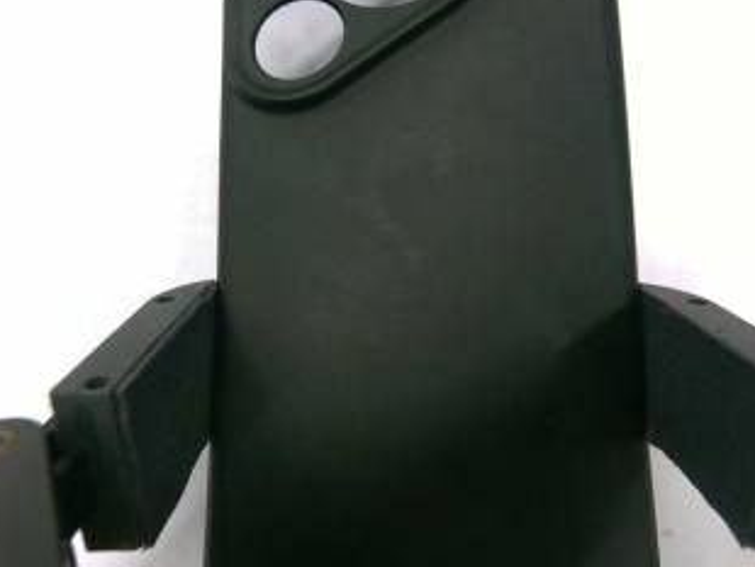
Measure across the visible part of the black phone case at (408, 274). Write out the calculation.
Real span ≈ 7.3 cm
Endpoints: (220, 274), (634, 274)
Span in the image = 634 − 220 = 414 px
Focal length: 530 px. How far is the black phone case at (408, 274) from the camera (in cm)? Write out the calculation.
Depth = focal length × real span ÷ span in the image = 530 × 7.3 ÷ 414 = 9.3 cm
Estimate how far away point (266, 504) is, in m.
0.09
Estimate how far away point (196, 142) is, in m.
0.13
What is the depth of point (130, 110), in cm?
12.9
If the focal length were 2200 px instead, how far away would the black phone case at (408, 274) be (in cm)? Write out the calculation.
Depth = focal length × real span ÷ span in the image = 2200 × 7.3 ÷ 414 = 38.8 cm
